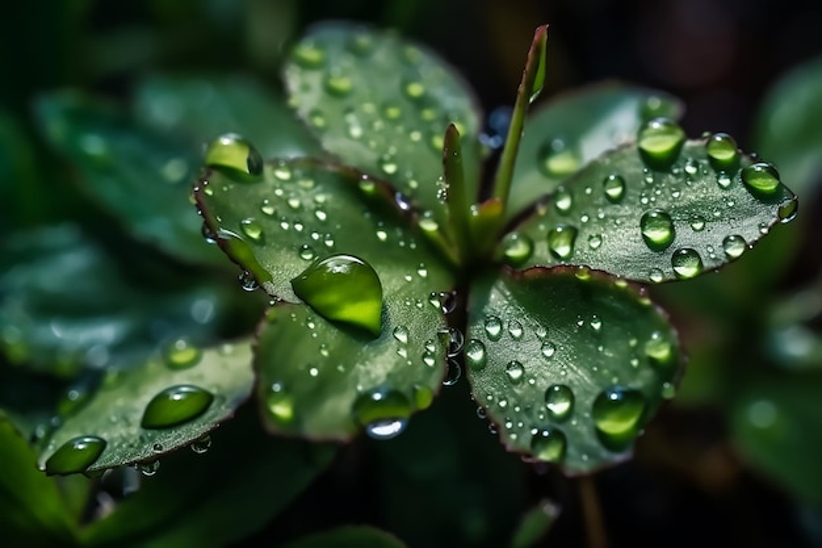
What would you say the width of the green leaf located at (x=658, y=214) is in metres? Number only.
0.014

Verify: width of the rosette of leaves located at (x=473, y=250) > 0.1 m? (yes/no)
No

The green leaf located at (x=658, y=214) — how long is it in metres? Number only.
0.029

